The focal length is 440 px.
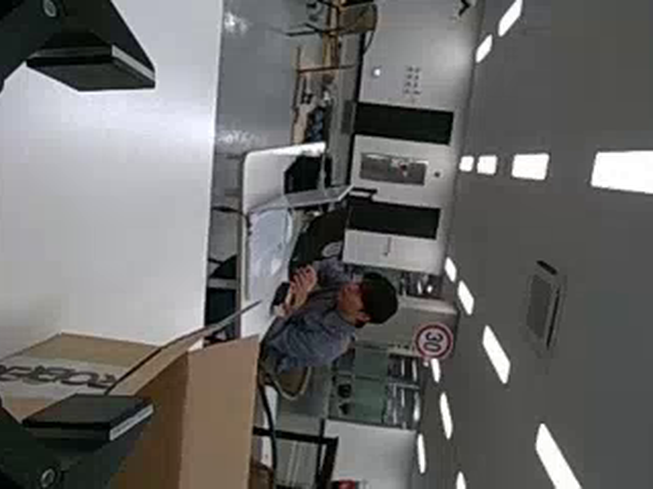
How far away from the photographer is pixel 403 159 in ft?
25.75

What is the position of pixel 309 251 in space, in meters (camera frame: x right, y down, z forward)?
(-0.061, 0.026, 1.667)

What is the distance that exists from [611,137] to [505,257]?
214.7cm

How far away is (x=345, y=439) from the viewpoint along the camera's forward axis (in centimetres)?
807.5

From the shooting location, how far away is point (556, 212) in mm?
3779

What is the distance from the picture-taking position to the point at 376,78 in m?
7.78

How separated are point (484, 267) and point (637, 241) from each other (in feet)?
10.35

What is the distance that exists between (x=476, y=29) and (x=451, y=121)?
1.67 m

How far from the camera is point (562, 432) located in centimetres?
310.4

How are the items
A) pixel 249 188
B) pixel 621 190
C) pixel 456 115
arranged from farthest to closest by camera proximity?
pixel 456 115 > pixel 621 190 > pixel 249 188

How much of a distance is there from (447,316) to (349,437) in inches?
130.58

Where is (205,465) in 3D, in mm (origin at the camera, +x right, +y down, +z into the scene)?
(-98, 181, 369)

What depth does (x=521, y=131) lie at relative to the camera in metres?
4.96

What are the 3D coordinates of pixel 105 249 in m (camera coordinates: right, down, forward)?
(-0.196, 0.004, 0.411)

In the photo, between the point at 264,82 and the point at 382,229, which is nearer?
the point at 264,82

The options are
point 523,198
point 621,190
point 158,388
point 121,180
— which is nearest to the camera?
point 158,388

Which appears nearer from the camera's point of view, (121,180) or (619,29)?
(121,180)

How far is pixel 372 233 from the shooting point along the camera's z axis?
798.1 cm

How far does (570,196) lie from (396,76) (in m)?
4.99

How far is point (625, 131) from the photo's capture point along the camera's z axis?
2.83 m

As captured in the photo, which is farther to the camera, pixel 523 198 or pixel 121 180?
pixel 523 198

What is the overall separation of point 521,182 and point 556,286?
5.196 feet

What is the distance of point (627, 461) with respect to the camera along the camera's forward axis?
2.33 meters
